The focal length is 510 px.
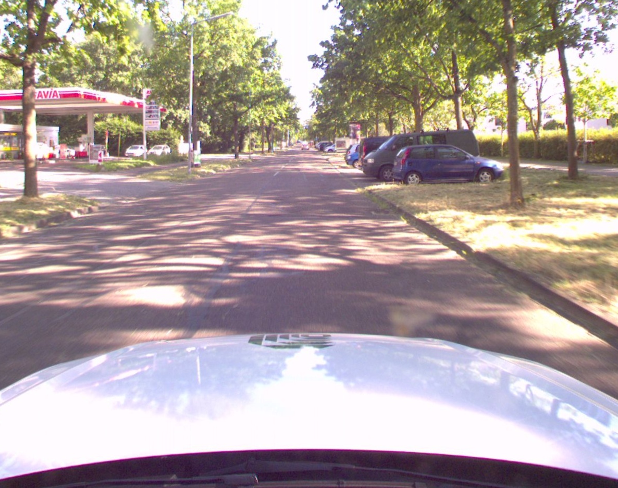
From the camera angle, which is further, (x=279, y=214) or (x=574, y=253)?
(x=279, y=214)

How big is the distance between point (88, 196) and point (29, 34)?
21.1 feet

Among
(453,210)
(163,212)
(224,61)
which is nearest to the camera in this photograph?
(453,210)

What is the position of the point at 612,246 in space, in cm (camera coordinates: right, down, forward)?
(406, -1, 717)

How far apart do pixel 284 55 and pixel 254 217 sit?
1672 inches

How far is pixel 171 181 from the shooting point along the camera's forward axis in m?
24.8

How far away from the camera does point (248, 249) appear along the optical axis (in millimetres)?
7604

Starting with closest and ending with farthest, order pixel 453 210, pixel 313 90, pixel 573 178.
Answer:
1. pixel 453 210
2. pixel 573 178
3. pixel 313 90

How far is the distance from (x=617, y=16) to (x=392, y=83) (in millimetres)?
26362

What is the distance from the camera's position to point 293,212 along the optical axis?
11.7 metres

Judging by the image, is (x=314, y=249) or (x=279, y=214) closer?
(x=314, y=249)

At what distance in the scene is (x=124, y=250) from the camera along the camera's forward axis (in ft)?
26.0

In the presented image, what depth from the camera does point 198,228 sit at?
9730 mm

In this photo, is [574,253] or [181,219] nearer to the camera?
[574,253]

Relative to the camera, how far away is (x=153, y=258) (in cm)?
714

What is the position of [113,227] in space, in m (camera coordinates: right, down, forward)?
(-4.18, -0.36, 10.66)

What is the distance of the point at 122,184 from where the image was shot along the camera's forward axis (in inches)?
875

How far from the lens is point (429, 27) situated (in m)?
13.2

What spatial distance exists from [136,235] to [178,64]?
2203 cm

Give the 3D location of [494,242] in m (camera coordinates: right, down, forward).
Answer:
(2.59, -0.05, 7.42)

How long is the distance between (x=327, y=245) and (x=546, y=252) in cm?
299

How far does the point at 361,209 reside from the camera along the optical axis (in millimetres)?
12534

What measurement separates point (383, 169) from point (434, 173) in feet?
10.1
